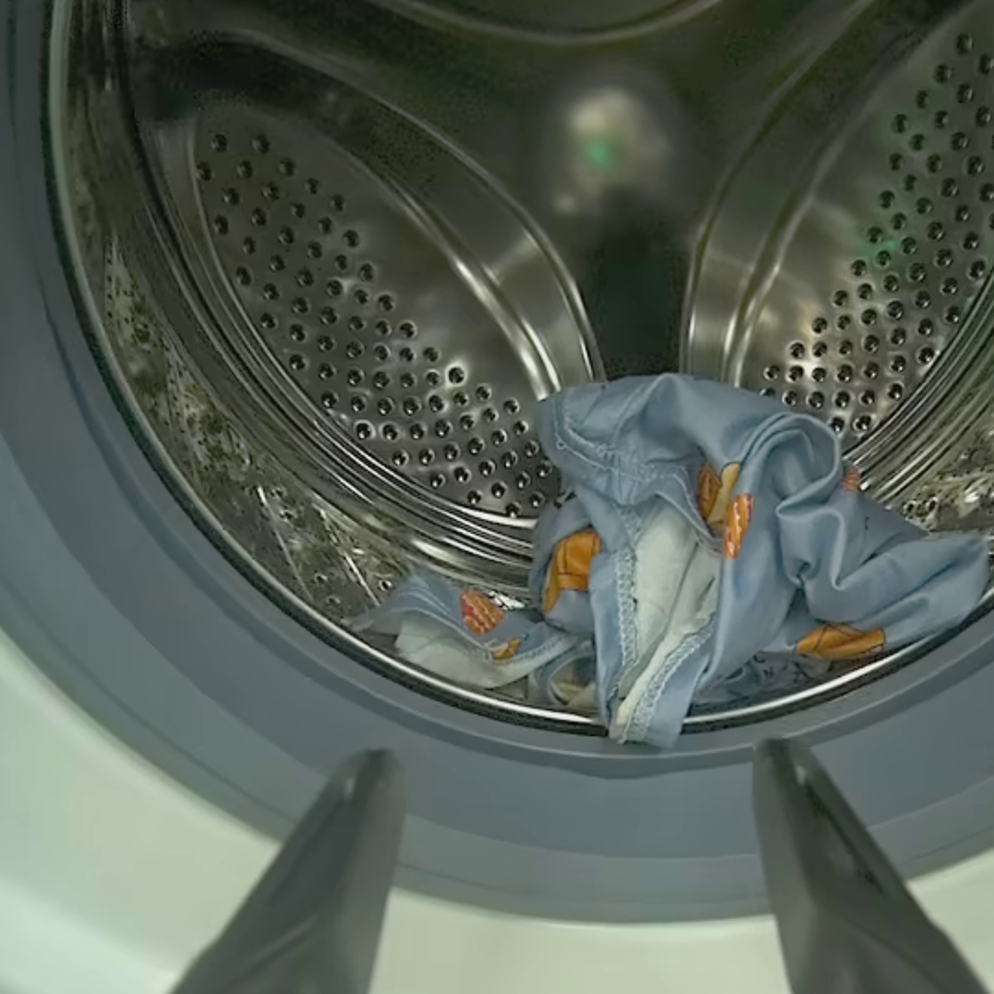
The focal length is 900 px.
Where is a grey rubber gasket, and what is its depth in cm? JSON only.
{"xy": [569, 829], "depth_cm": 25.6}
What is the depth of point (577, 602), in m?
0.313
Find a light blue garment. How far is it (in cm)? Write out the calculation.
Position in the image: (731, 575)
Edge pixels: (598, 713), (813, 418)
Span in the image = √((813 − 598)² + (713 − 418)²) = 365 px
True span ≈ 11.9 cm
Distance = focal length × true span ÷ span in the image = 900 × 11.9 ÷ 365 = 29.3 cm
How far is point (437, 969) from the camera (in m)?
0.264
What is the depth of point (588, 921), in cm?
25.7
